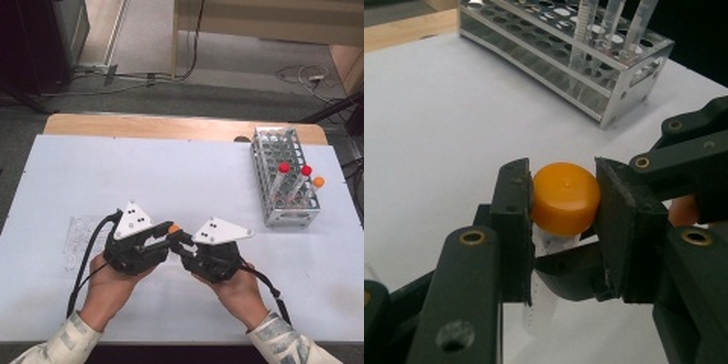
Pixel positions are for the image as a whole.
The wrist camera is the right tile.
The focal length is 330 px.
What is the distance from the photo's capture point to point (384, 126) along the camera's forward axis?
0.297 m

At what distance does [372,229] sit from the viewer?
227 mm

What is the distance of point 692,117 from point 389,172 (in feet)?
0.746

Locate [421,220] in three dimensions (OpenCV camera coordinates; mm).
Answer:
(-93, 29, 239)

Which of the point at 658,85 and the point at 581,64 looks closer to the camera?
the point at 581,64

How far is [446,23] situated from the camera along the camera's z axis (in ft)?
1.630

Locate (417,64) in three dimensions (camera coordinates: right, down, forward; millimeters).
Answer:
(-149, -137, 375)

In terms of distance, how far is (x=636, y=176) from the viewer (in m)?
0.097

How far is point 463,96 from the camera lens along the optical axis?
34.9cm

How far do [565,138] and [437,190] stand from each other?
13.7 cm

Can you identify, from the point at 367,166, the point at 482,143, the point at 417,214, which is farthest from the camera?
the point at 482,143

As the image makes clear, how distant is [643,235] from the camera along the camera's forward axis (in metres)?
0.080

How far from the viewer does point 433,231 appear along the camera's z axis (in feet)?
0.772

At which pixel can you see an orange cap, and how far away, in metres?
[565,199], 0.099 metres

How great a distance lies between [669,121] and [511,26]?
304mm

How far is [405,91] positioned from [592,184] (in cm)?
29.7

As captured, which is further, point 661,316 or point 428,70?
point 428,70

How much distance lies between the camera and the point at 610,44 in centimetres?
32.6
